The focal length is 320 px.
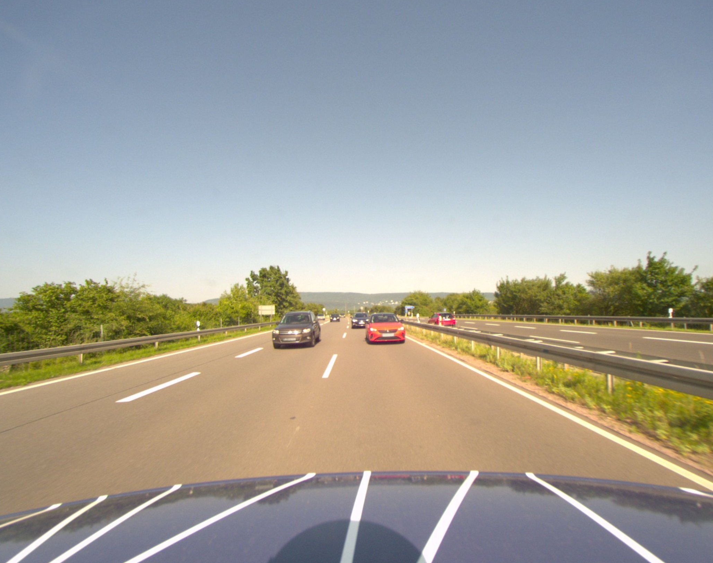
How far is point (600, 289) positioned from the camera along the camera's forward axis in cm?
2955

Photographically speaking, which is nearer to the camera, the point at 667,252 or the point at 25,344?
the point at 25,344

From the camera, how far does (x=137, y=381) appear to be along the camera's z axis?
870 cm

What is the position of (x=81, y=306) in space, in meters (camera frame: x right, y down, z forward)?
(-12.24, 1.19, 14.58)

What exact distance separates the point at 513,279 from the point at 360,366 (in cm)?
4187

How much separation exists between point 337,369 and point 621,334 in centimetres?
1761

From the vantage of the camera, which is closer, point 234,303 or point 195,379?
point 195,379

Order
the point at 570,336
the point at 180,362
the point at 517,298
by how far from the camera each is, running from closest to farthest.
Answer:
the point at 180,362
the point at 570,336
the point at 517,298

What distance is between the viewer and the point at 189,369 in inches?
397

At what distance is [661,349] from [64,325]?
24733mm

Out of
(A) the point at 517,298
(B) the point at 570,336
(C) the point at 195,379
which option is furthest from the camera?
(A) the point at 517,298

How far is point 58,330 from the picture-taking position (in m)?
14.6

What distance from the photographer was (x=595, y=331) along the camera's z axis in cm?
2007

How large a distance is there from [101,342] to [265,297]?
102 feet

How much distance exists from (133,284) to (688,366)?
22110 mm

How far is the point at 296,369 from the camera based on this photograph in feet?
30.1

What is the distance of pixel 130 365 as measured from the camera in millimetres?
11852

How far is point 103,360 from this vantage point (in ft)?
41.1

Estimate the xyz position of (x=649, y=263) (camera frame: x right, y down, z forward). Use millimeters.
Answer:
(22876, -1397, 24057)

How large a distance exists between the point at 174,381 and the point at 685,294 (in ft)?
103

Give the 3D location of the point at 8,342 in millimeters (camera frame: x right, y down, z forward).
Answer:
(-11908, 2144, 11134)

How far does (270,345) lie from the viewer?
16.9 meters

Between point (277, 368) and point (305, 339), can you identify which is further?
point (305, 339)
